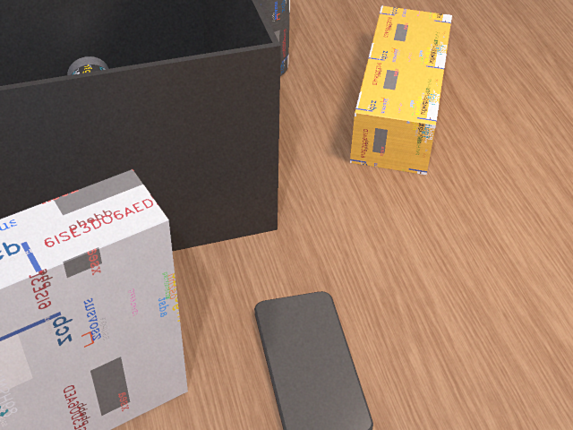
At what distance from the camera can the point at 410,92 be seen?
3.003 ft

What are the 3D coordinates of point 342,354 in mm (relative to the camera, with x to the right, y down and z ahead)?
(48, 120, 763)

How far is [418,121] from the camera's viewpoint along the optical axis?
884mm

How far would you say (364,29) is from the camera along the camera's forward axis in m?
1.115

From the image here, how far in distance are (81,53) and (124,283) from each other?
0.482 m

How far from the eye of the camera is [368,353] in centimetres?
77.4

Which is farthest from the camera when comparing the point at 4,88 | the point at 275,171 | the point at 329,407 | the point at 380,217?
the point at 380,217

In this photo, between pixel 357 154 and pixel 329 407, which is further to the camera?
pixel 357 154

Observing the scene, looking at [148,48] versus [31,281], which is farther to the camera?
[148,48]

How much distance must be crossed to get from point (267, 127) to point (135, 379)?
0.244 meters

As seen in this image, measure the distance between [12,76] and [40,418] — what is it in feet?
1.593

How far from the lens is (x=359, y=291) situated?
821mm

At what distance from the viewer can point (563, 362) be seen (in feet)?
2.530

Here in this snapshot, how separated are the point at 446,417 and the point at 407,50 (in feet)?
1.380

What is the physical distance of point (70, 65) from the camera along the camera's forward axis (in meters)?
1.019

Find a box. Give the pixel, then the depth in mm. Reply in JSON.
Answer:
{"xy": [401, 90], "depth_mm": 917}

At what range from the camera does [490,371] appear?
2.504ft

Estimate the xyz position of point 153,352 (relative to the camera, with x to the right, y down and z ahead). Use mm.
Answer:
(-102, 106, 679)
